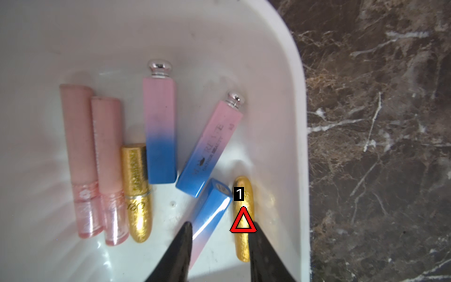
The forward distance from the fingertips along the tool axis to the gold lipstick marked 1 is 0.03 m.
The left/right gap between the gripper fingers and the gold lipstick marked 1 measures 0.02 m to the right.
